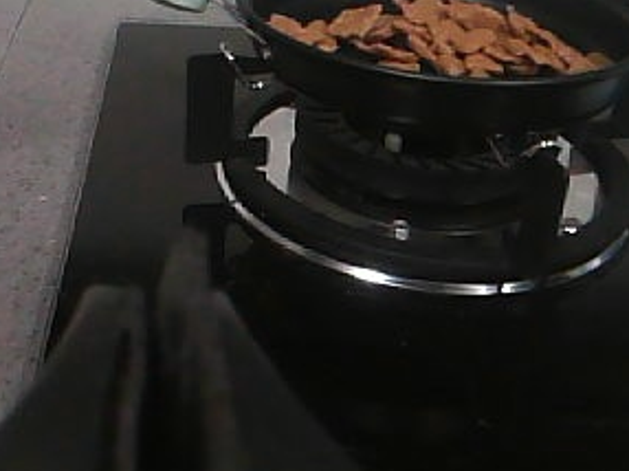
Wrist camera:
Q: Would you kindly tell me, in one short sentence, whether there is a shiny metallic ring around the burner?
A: Yes, a shiny metallic ring surrounds the burner.
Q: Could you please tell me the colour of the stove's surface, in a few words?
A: Glossy black
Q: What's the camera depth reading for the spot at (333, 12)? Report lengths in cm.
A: around 49.2 cm
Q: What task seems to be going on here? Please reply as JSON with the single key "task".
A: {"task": "cooking food on a stove"}
